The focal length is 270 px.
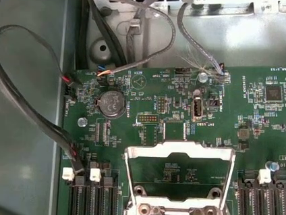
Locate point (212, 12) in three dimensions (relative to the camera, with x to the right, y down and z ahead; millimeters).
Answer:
(60, -82, 237)

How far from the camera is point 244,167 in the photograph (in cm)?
19.1

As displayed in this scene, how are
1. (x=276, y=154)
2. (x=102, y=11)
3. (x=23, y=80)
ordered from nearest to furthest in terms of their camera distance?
(x=23, y=80), (x=276, y=154), (x=102, y=11)

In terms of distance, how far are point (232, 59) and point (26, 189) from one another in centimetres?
18.4

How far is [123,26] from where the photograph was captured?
0.25m

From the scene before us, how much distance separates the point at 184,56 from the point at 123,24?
65mm

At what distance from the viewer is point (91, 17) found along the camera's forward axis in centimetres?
25.0

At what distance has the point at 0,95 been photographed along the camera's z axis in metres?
0.14

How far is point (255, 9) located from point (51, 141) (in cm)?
19.9

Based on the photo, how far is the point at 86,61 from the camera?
23.8 centimetres

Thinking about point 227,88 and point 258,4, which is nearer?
point 227,88

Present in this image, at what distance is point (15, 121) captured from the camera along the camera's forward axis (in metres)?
0.15

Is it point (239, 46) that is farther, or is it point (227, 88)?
point (239, 46)

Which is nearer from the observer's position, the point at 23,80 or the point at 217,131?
the point at 23,80

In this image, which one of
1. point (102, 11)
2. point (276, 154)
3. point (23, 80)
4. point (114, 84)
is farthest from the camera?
point (102, 11)

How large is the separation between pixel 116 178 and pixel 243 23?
16.7cm

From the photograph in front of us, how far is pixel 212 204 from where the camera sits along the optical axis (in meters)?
0.18

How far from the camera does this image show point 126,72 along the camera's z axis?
0.22 metres

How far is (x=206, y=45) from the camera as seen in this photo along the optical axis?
230mm

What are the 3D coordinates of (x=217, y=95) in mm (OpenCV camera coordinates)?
(57, -9, 205)

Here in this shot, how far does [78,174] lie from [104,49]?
11.4cm

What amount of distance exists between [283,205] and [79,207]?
0.474ft

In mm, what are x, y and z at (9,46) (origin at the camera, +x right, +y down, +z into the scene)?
(-74, -34, 147)
